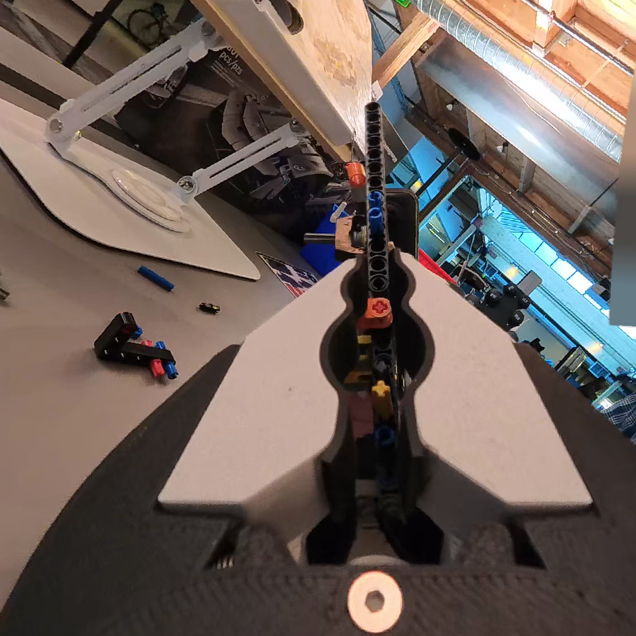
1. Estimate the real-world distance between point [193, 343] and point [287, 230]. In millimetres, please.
506 mm
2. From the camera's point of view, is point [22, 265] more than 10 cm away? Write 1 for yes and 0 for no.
1
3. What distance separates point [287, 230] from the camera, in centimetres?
75.8 cm
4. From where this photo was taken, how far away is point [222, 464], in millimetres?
73 mm
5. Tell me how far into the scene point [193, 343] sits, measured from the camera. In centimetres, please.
28.2 cm
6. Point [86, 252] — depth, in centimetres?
27.9 cm
